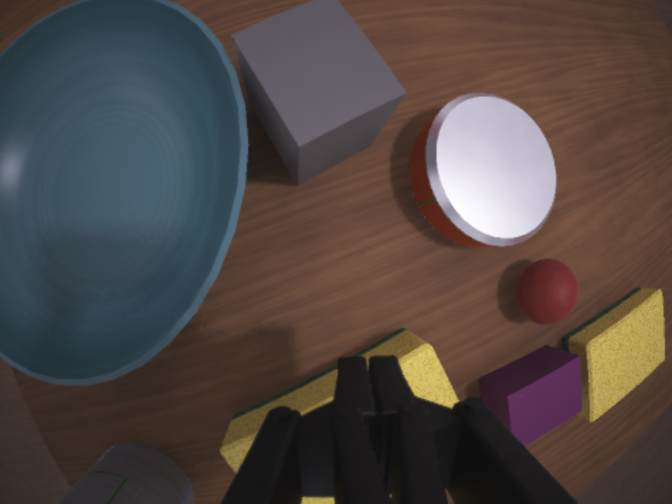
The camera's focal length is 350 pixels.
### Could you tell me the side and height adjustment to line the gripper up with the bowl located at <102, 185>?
Left: 146 mm, then up: 73 mm.

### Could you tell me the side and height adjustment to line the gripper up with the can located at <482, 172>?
Right: 64 mm, then up: 76 mm.

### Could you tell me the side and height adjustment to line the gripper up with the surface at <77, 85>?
Left: 169 mm, then up: 136 mm.

